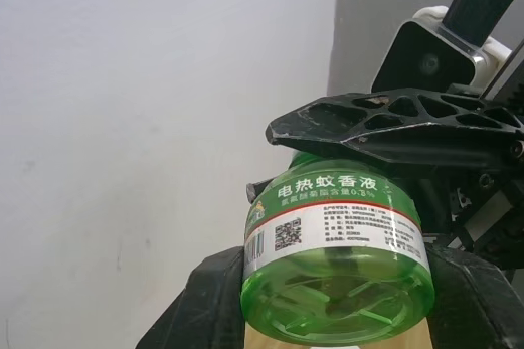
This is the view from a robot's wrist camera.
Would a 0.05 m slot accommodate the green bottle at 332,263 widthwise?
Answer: Yes.
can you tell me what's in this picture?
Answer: a green see-through bottle with a white and green label in chinese sits at a black robot gripper, with a plain pale wall behind it.
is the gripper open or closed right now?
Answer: it looks partly open, with its jaws around the green bottle.
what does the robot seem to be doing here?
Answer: holding or handling a green bottle
